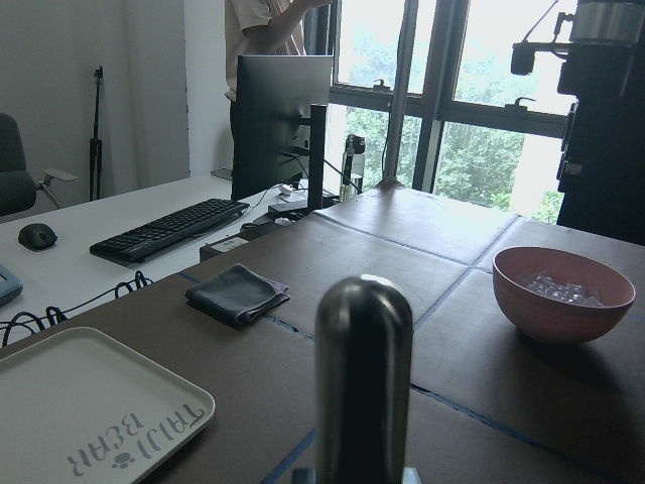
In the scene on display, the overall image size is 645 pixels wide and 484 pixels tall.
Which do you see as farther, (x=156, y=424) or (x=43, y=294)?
(x=43, y=294)

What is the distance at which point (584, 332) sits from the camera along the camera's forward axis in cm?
62.7

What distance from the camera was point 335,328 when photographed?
0.10m

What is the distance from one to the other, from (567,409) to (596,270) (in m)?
0.28

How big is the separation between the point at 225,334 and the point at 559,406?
0.44 metres

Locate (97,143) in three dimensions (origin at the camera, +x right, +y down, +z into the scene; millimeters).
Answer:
(-1274, -570, 2642)

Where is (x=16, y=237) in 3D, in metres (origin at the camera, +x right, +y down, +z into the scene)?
(-0.749, -0.018, 1.143)

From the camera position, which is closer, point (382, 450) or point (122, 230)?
point (382, 450)

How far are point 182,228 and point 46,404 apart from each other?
71.3 cm

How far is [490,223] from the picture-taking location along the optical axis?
3.798 feet

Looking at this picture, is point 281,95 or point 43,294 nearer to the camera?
point 43,294

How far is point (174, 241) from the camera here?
3.791 feet

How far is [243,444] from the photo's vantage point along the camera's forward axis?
1.591 ft

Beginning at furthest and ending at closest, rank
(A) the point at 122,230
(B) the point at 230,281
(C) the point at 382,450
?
1. (A) the point at 122,230
2. (B) the point at 230,281
3. (C) the point at 382,450

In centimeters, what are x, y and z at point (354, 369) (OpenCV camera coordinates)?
(0.7, 2.6, 9.8)

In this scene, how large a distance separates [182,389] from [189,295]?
200 millimetres

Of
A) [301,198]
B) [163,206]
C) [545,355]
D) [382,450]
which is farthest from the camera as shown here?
[301,198]

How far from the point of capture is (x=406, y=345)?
100 mm

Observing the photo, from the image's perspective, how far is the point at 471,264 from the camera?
928 millimetres

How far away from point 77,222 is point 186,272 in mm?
616

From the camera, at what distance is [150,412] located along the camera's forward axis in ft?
1.69

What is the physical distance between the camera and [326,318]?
102mm

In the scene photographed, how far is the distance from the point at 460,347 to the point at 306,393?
0.24 m
